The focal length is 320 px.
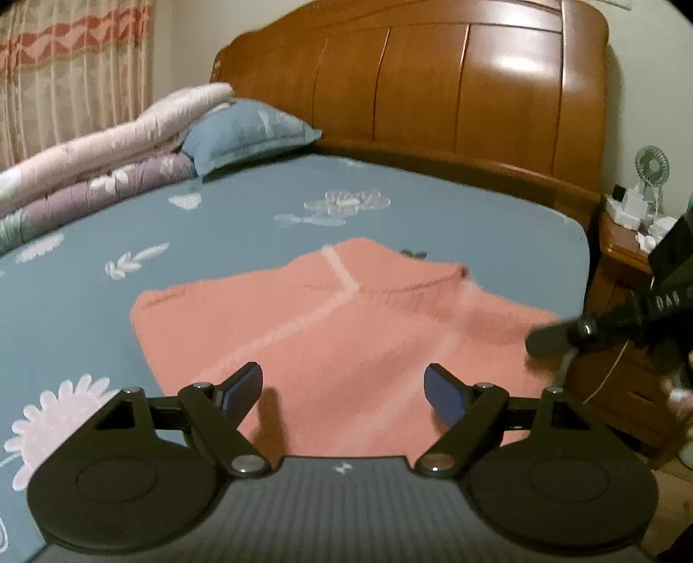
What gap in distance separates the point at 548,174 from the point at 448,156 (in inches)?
9.90

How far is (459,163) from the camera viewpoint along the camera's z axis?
70.9 centimetres

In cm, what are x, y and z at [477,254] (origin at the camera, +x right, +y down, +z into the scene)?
(18.5, -5.4, 42.1)

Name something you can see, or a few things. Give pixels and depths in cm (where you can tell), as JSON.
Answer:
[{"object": "headboard", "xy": [433, 87], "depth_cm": 68.6}, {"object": "blue patterned bed", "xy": [498, 225], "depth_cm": 51.5}, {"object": "folded pink garment", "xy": [347, 329]}]

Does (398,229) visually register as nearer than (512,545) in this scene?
No

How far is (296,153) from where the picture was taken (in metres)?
1.03

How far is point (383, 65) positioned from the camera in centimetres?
75.4

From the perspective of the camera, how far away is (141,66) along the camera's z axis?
1506 millimetres

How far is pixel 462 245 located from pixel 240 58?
142.4 centimetres

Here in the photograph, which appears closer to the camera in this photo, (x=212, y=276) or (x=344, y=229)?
(x=212, y=276)

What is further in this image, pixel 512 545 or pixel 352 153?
pixel 352 153

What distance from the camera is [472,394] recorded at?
0.337 ft

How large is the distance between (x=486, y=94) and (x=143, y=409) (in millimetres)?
831

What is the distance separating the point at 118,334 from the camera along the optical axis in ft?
0.92

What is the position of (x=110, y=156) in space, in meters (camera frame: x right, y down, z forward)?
(-0.645, -0.379, 0.660)

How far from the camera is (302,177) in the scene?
76.3cm

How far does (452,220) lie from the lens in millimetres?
528

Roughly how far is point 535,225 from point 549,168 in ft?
0.61
